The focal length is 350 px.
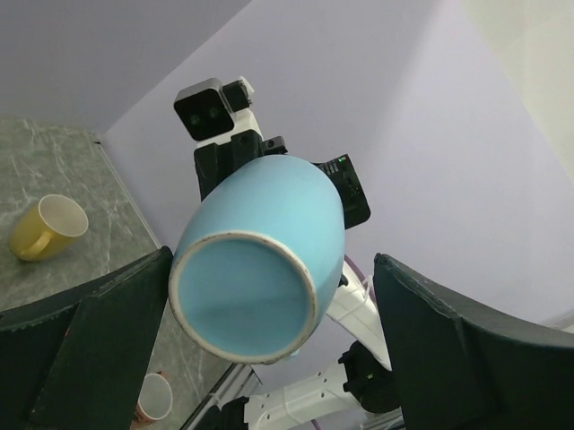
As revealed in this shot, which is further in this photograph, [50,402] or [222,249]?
[222,249]

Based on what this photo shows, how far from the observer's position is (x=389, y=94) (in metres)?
0.776

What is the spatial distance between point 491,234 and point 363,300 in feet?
1.650

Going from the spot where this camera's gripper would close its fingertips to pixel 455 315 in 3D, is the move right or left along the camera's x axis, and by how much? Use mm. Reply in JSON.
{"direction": "right", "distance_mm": 46}

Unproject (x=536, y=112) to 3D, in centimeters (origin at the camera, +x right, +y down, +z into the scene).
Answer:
(52.4, -21.9, 72.4)

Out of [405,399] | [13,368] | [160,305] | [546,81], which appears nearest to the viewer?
[13,368]

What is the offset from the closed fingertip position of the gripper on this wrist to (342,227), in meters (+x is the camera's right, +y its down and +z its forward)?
(0.033, -0.013, 0.019)

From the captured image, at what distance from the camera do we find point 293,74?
0.817 metres

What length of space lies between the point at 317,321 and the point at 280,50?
811mm

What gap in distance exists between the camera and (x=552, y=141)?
2.380ft

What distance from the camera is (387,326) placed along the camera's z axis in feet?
0.413

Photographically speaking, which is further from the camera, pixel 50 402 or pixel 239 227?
pixel 239 227

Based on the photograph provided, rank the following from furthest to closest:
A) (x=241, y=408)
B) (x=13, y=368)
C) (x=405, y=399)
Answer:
(x=241, y=408)
(x=405, y=399)
(x=13, y=368)

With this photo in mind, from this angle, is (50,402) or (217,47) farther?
(217,47)

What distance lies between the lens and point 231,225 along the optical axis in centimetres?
12.3

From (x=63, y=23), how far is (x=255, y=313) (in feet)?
2.304

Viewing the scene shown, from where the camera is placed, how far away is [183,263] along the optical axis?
12.5cm

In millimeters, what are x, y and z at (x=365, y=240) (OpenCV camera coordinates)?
(188, 55, 827)

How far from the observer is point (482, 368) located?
0.066 m

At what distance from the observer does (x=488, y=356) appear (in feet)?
0.210

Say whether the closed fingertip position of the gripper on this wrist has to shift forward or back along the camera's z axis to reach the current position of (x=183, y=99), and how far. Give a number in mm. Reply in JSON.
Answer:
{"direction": "forward", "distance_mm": 138}

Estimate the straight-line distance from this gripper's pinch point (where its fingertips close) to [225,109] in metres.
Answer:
0.186

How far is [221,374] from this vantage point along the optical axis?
0.819 meters

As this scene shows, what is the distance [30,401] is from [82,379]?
1.7 centimetres

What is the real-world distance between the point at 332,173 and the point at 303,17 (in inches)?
24.36

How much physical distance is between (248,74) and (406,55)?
362 mm

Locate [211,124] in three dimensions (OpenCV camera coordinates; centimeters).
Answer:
(-6.4, -8.0, 30.1)
